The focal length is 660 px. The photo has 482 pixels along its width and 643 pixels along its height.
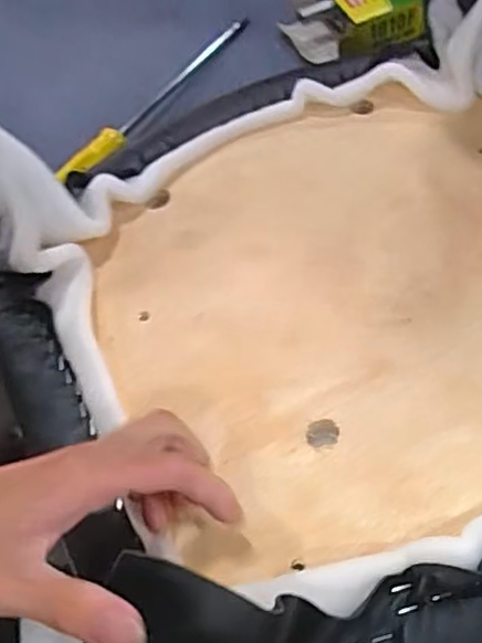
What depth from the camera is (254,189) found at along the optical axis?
0.50 meters

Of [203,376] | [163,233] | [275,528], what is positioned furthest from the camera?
[163,233]

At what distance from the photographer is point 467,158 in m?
0.49

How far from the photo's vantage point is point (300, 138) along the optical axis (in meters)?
0.52

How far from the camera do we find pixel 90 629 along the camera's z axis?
24.5 centimetres

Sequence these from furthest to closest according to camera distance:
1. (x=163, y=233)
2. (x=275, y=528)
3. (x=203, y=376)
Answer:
(x=163, y=233)
(x=203, y=376)
(x=275, y=528)

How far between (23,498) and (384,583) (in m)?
0.17

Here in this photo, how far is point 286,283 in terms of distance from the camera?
1.437ft

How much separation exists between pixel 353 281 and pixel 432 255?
0.06 m

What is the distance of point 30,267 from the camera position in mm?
450

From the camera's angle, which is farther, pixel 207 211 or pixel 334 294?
pixel 207 211

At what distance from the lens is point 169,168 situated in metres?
0.51

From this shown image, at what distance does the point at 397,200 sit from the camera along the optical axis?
46.9 cm

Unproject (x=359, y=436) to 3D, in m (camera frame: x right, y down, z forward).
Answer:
(0.068, 0.066, 0.364)

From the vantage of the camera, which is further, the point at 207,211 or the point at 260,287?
the point at 207,211

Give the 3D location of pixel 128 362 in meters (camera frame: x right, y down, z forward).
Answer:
(-0.066, 0.029, 0.432)

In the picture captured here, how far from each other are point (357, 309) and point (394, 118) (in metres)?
0.19

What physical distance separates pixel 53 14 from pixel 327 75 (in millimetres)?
329

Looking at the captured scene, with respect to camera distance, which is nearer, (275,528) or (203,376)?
(275,528)

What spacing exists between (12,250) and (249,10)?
40.0 centimetres

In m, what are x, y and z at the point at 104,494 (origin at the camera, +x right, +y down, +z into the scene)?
(-0.057, 0.076, 0.291)

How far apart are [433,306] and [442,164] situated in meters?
0.13

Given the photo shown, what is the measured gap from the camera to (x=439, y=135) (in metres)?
0.51
